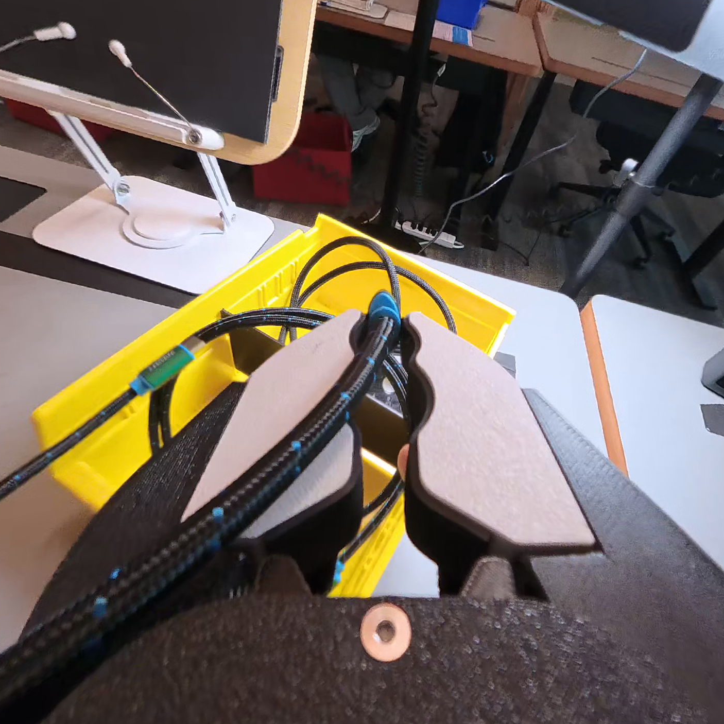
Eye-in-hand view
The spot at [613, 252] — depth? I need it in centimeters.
195.9 centimeters
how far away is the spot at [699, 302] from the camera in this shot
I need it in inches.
69.7 inches
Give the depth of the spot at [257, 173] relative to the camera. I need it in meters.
1.703 meters
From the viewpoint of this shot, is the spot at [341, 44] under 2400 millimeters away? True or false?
true
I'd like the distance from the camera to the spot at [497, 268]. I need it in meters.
1.744 meters
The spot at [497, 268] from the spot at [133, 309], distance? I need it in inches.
62.5 inches
